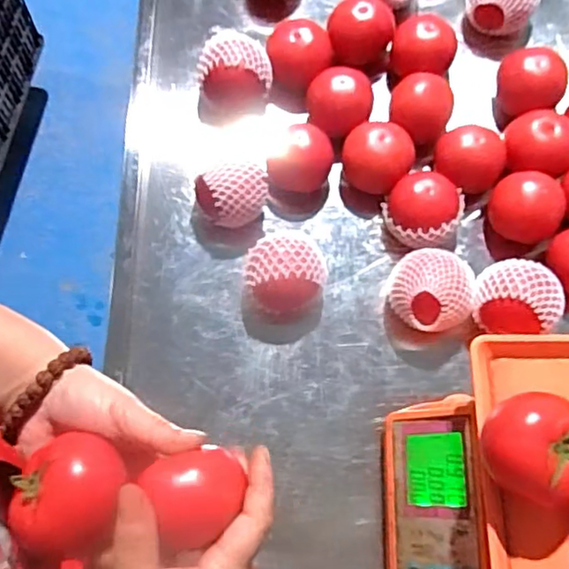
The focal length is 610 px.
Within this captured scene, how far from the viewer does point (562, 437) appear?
1.242ft

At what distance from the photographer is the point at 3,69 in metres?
1.35

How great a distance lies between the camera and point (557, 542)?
410 mm

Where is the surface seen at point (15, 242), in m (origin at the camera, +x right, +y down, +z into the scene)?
(-0.649, -0.102, 1.439)

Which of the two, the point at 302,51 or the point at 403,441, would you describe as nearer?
the point at 403,441

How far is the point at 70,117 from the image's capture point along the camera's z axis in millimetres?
1579

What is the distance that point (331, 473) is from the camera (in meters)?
0.53

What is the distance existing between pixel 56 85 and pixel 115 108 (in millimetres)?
175

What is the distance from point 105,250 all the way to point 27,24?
21.89 inches

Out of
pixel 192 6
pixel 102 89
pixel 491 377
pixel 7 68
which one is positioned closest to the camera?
pixel 491 377

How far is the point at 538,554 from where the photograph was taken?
40.7 centimetres

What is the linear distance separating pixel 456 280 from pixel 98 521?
35.8cm

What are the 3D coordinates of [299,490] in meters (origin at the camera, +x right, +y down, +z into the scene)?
(0.013, 0.181, 0.527)

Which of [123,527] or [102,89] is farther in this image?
[102,89]

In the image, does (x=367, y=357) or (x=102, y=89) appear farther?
(x=102, y=89)

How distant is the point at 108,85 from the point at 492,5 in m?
1.19

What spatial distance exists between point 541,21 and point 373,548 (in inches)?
23.70

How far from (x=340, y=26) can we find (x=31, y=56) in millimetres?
1081

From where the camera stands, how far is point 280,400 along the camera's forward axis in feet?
1.82

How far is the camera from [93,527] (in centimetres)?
32.6

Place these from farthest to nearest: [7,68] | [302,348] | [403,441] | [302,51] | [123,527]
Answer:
[7,68]
[302,51]
[302,348]
[403,441]
[123,527]

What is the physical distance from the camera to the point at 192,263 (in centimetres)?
59.9

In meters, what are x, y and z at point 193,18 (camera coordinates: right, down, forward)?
(-0.104, -0.302, 0.698)
